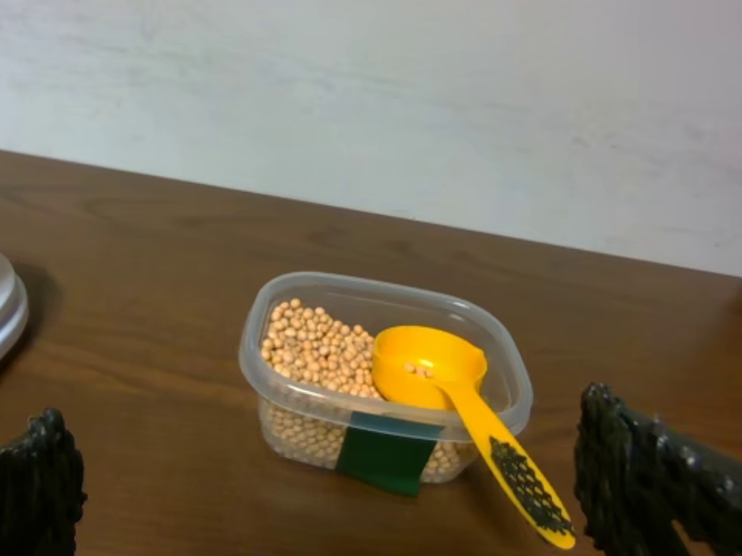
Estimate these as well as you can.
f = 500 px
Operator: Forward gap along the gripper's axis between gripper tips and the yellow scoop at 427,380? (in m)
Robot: 0.146
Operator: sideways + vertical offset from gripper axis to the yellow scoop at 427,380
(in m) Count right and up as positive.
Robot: +0.059, -0.089
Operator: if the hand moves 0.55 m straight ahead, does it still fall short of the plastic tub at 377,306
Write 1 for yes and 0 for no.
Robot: 0
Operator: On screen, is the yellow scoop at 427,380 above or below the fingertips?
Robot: above
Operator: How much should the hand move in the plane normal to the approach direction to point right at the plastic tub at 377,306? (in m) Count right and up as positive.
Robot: +0.041, -0.086
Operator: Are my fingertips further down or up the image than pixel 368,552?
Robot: up
